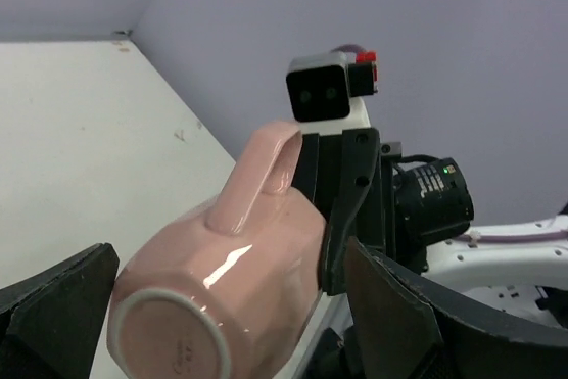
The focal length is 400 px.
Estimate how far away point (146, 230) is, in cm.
59.8
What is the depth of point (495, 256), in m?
0.376
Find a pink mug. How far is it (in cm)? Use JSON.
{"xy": [215, 299], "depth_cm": 13.1}
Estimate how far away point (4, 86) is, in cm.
58.2
